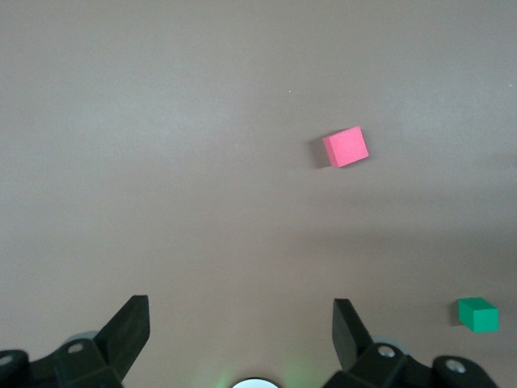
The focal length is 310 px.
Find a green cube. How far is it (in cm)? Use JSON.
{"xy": [478, 314], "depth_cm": 63.1}
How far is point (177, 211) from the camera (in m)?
0.659
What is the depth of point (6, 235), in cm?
67.1
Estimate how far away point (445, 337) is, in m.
0.692
